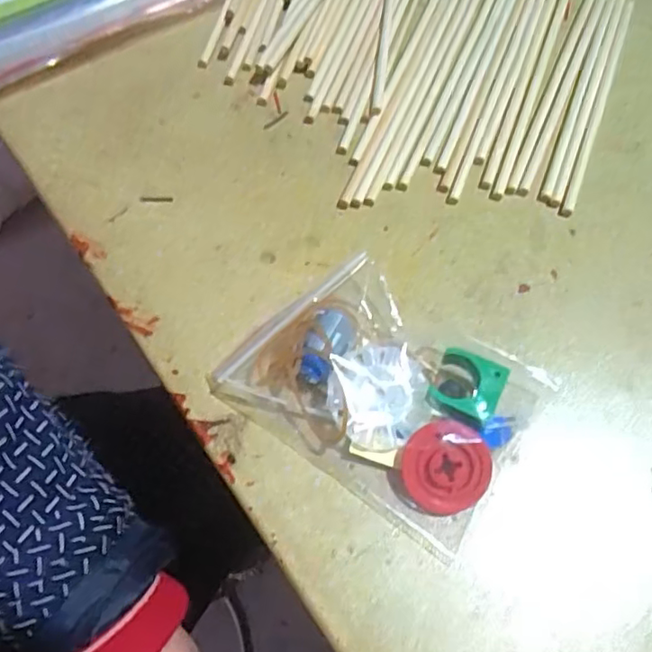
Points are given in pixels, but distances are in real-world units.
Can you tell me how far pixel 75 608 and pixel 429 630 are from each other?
0.576ft

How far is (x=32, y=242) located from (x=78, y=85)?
902mm

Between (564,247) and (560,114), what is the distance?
78 millimetres

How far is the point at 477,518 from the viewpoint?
0.225 m

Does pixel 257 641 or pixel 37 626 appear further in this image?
pixel 257 641

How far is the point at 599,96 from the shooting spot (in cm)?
30.8

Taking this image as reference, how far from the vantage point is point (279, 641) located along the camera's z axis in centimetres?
83.4

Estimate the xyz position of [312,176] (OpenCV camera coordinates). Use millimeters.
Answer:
(-6, -73, 294)

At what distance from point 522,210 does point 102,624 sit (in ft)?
0.928

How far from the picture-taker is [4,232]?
3.670ft

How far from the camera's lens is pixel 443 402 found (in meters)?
0.225

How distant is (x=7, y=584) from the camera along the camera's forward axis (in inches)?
11.00

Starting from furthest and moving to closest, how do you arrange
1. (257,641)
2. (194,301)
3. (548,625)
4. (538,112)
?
(257,641)
(538,112)
(194,301)
(548,625)

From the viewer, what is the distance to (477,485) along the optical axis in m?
0.222

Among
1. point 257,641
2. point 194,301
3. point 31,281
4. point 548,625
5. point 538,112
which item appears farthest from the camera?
point 31,281

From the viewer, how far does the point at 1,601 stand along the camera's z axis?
27.9cm

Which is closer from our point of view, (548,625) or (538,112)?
(548,625)

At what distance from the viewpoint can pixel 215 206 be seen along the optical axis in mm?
285

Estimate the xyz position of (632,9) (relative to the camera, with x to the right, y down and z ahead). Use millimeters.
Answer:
(173, -179, 338)

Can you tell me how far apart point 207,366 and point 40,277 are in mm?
1046

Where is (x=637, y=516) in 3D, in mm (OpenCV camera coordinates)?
(117, 72, 225)

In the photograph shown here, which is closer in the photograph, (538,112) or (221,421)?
(221,421)

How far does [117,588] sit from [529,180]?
28.2 centimetres
